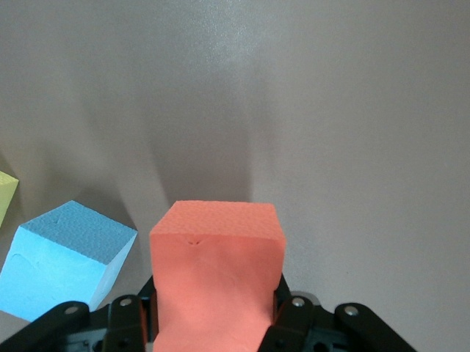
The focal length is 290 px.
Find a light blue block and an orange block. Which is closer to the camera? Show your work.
Light blue block: at (67, 254), depth: about 17.8 cm
Orange block: at (217, 251), depth: about 12.0 cm
Comparison: 12.0 < 17.8
Closer to the camera: orange block
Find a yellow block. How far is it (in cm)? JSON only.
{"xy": [9, 183], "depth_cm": 21.9}
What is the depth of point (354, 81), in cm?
21.5
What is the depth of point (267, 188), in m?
0.231
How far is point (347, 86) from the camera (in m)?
0.216
